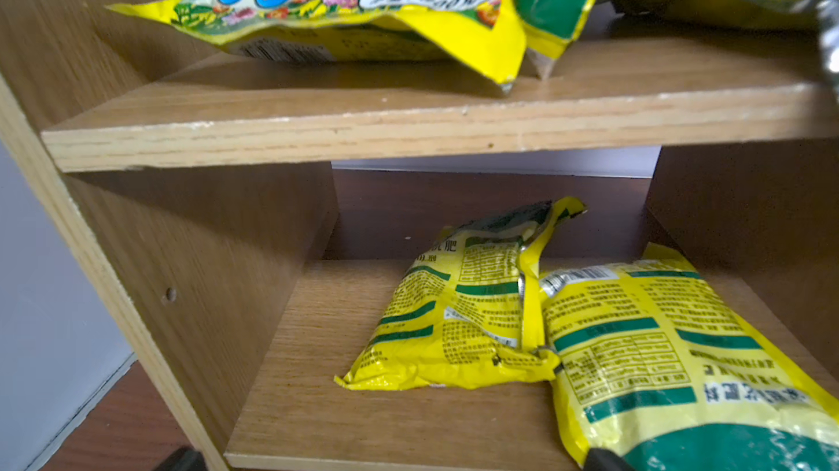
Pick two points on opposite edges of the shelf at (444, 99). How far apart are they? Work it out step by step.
Physical size: about 18.7 cm
Edge pixels: (75, 116), (822, 82)
Apparent size = sqrt((822 - 75)^2 + (116 - 82)^2) = 748 px
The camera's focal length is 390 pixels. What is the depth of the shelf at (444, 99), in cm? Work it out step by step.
Distance = focal length * physical size / apparent size = 390 * 18.7 / 748 = 9.8 cm
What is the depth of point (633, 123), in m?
0.088
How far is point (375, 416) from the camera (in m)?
0.198
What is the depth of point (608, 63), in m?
0.110
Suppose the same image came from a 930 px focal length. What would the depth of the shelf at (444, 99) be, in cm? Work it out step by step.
Distance = focal length * physical size / apparent size = 930 * 18.7 / 748 = 23.2 cm
